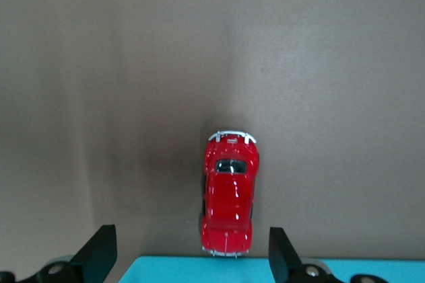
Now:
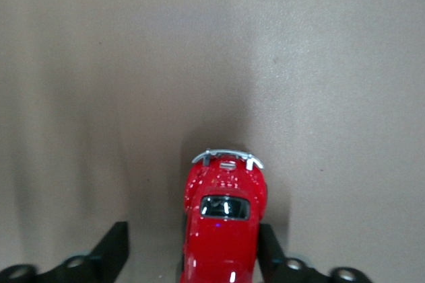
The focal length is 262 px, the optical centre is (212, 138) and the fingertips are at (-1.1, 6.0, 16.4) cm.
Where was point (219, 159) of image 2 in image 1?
[226, 137]
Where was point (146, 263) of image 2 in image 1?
[177, 212]
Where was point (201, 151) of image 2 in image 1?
[214, 132]
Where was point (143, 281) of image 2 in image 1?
[176, 226]
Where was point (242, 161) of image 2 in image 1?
[242, 138]
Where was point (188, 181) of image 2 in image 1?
[206, 153]
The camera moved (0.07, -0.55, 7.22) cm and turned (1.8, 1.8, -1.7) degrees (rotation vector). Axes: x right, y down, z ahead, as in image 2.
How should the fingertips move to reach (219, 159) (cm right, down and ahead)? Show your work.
In image 1: (226, 137)
Lens distortion: small
Without the rotation = (226, 137) rotated by (-1.8, -1.8, 1.7) degrees = (218, 146)
Disparity in y = 146 - 159 = -13 px
Pixels from centre = 146 - 138 = 8 px
Depth = (focal length * move down - pixels from centre * move ahead) / disparity = (262 * (-0.55) - 8 * 7.22) / (-13) = (-144.1 - 57.76) / (-13) = -201.86 / (-13) = 15.5 cm
Right of the camera = (x - centre x) * depth / focal length = (219 - 212) * 15.5 / 262 = 0.4 cm
Down from the camera = (y - centre y) * depth / focal length = (159 - 138) * 15.5 / 262 = 1.2 cm
Offset = (right, down, depth) - fingertips = (0.4, 1.2, 15.5) - (-1.1, 6.0, 16.4) = (1.5, -4.8, -0.9) cm
Between the fingers? no
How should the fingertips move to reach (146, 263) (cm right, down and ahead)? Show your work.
In image 1: (177, 212)
Lens distortion: small
Without the rotation = (177, 212) rotated by (-1.8, -1.8, 1.7) degrees = (166, 220)
Disparity in y = 220 - 263 = -43 px
Pixels from centre = 220 - 138 = 82 px
Depth = (focal length * move down - pixels from centre * move ahead) / disparity = (262 * (-0.55) - 82 * 7.22) / (-43) = (-144.1 - 592.04) / (-43) = -736.14 / (-43) = 17.1 cm
Right of the camera = (x - centre x) * depth / focal length = (146 - 212) * 17.1 / 262 = -4.3 cm
Down from the camera = (y - centre y) * depth / focal length = (263 - 138) * 17.1 / 262 = 8.2 cm
Offset = (right, down, depth) - fingertips = (-4.3, 8.2, 17.1) - (-1.1, 6.0, 16.4) = (-3.2, 2.2, 0.7) cm
Between the fingers? no
